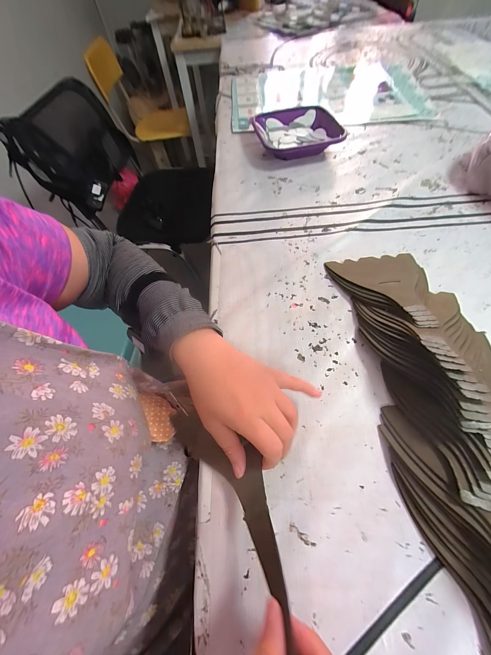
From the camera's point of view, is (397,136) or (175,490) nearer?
(175,490)

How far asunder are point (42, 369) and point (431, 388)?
0.359 meters

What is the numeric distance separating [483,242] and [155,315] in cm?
54.0

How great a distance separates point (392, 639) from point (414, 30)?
195.3 cm

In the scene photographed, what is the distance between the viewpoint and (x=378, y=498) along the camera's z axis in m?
0.238

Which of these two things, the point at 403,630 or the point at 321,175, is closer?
the point at 403,630

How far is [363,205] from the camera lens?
46.6 cm

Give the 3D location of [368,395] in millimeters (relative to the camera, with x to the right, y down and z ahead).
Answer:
(151, 83, 289)

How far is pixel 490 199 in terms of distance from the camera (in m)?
0.457

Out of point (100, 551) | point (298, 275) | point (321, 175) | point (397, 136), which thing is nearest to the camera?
point (100, 551)

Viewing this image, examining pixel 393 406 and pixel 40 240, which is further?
pixel 393 406

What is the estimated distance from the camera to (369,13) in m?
1.336

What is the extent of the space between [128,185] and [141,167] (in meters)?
0.644

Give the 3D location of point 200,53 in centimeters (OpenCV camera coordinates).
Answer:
(-22.4, -137.5, 118.4)

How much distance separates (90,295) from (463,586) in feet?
1.593

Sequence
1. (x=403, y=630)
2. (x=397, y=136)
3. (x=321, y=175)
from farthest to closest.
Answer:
(x=397, y=136)
(x=321, y=175)
(x=403, y=630)

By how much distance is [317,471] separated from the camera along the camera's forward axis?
0.829ft

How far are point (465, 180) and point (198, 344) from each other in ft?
2.088

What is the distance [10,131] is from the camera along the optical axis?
66.2 cm

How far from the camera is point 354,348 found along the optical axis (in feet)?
1.046

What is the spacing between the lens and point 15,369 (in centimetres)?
16.7

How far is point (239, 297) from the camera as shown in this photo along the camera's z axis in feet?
1.209

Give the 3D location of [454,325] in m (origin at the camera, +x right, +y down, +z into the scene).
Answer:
(0.254, -0.002, 0.287)
